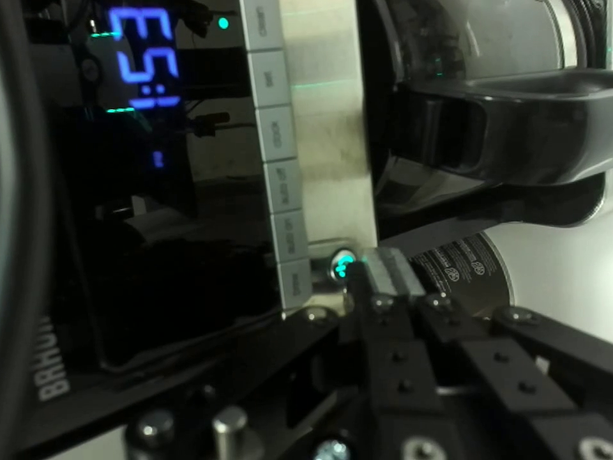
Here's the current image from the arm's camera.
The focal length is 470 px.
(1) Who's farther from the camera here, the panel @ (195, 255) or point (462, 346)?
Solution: The panel @ (195, 255).
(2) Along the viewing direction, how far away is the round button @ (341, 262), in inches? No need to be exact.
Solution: Approximately 6 in.
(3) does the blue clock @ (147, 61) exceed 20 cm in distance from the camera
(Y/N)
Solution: N.
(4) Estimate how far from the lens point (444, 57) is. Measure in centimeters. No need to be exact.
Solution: Approximately 22 cm.
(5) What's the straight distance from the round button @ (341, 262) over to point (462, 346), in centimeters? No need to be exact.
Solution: Approximately 6 cm.
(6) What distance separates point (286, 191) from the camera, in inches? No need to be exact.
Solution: Approximately 6 in.
